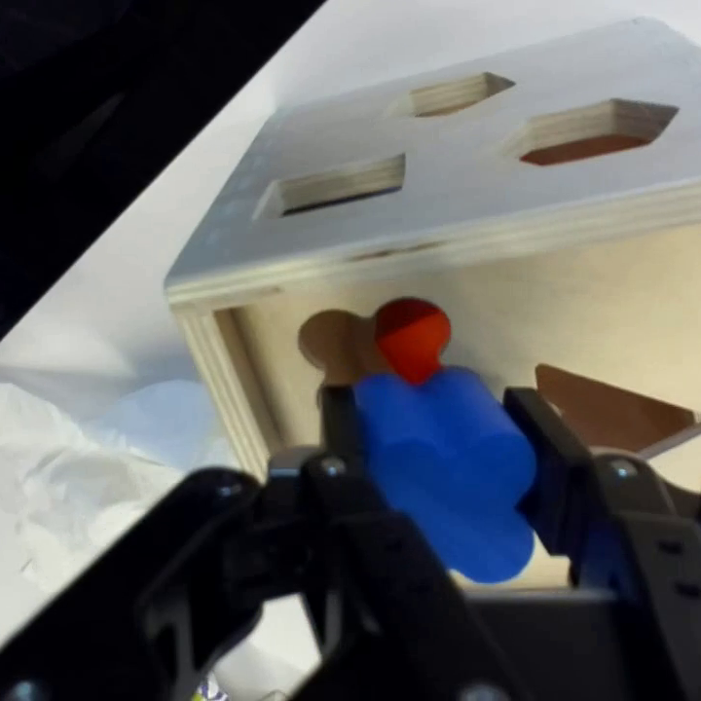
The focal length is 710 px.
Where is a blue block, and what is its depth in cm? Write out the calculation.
Position in the image: (458, 476)
Endpoints: (384, 375), (527, 563)
Size in pixels = √((527 − 384)² + (563 − 375)²) = 236 px
Physical size ≈ 5.0 cm
Depth = focal length × physical size ÷ size in pixels = 710 × 5.0 ÷ 236 = 15.0 cm
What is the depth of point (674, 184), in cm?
14.2
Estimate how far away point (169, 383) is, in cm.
35.9
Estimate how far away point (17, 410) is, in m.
0.39
